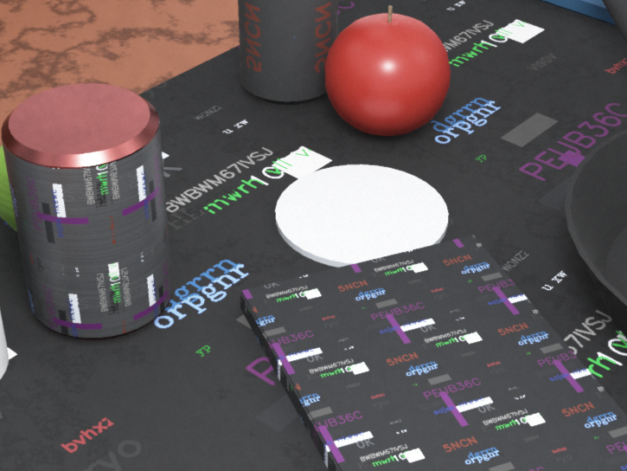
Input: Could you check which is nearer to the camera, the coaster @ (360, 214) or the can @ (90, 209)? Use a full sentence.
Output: Checking the coaster @ (360, 214) against the can @ (90, 209), the one with less depth is the can.
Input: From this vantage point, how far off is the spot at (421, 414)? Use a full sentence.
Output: By my estimate, the spot at (421, 414) is 21.9 in from the camera.
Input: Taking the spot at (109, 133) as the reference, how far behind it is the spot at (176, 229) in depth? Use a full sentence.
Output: From the viewpoint, the spot at (176, 229) is farther than the spot at (109, 133) by approximately 5.0 in.
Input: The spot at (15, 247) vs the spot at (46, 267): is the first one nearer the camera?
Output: No.
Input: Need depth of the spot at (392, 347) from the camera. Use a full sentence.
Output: The spot at (392, 347) has a depth from the camera of 23.3 in.
